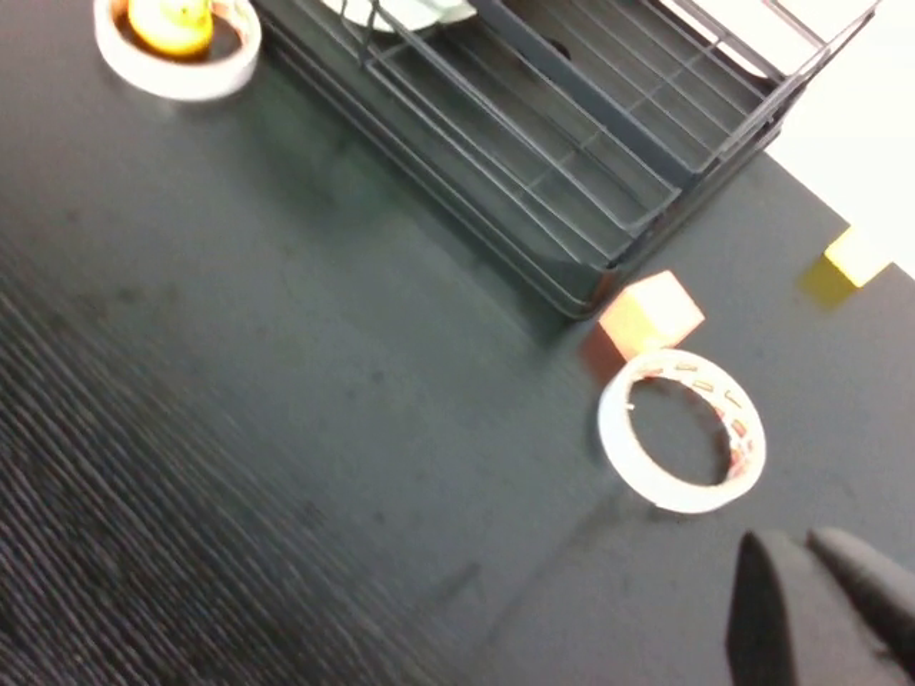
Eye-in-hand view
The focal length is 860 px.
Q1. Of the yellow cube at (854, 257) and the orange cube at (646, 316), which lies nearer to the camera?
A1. The orange cube is the nearer one.

